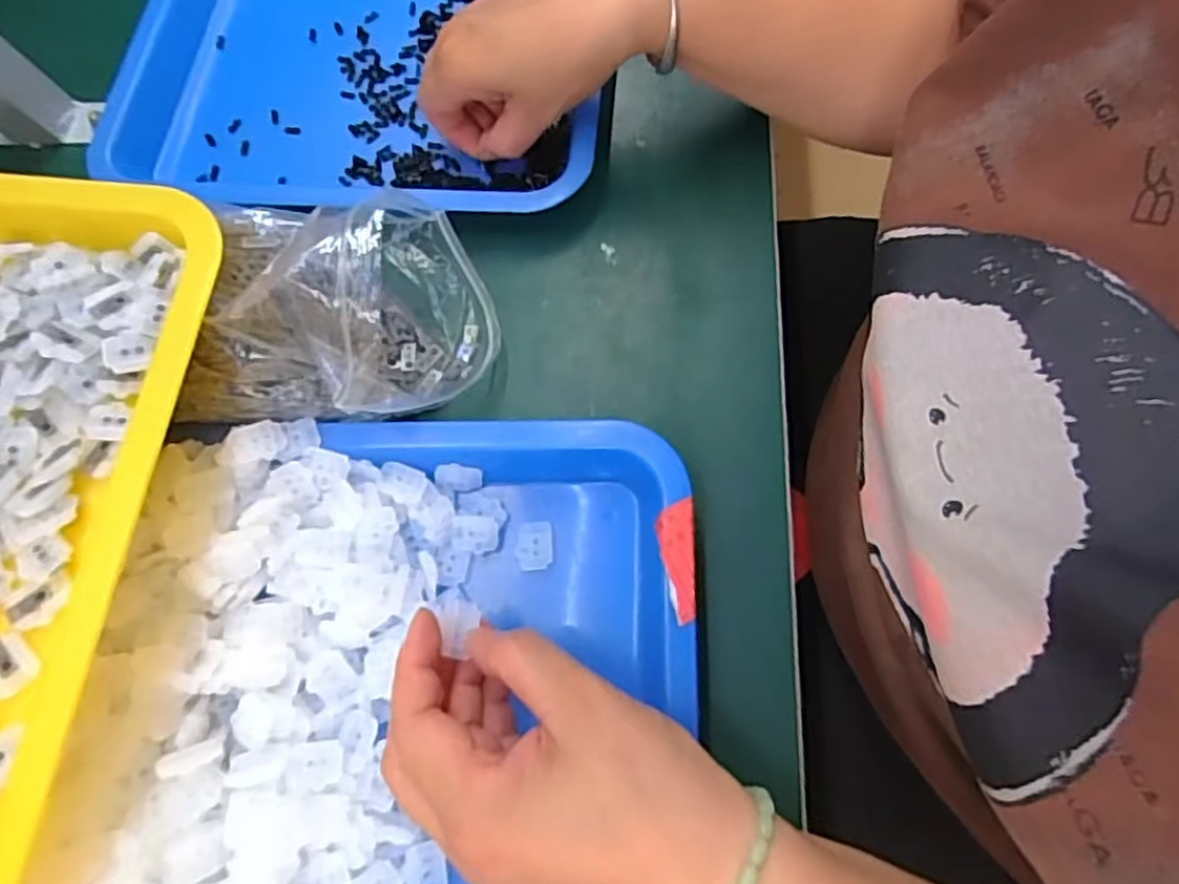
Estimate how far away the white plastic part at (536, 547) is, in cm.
34.4
